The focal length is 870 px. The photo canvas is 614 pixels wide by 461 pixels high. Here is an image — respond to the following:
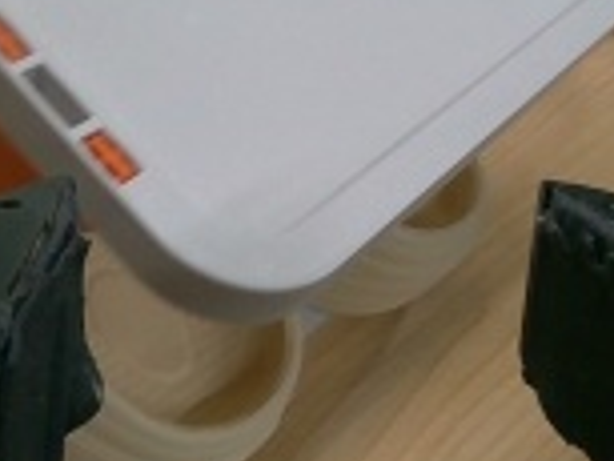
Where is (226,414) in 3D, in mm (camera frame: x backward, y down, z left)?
(-244, 52, 23)

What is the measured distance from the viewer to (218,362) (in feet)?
0.879

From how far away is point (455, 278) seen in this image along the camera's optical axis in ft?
1.263

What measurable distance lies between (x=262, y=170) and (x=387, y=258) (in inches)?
6.34

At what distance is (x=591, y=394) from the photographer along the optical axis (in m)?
0.095

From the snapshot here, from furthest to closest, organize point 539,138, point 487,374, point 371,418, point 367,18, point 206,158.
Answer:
point 539,138
point 487,374
point 371,418
point 367,18
point 206,158

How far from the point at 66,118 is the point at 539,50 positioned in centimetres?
10.6

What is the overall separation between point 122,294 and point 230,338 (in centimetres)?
3.7

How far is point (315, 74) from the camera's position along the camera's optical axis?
163 mm

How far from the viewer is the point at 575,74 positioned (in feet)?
1.651

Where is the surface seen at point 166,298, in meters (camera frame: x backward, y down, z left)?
(-0.134, 0.011, 0.022)

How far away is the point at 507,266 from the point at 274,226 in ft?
0.914

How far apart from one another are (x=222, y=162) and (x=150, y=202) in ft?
0.059

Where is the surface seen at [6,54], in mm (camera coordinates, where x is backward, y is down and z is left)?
(-132, -28, 47)

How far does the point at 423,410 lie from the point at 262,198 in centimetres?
21.9

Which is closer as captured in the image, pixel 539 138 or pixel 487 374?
pixel 487 374

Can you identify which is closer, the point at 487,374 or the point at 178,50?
the point at 178,50

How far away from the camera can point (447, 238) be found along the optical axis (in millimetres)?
308

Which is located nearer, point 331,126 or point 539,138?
point 331,126

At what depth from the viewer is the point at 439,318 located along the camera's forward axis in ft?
1.210

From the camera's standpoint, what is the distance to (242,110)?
151 mm

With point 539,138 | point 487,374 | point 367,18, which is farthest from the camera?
point 539,138

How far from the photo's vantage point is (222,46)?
15.7 centimetres
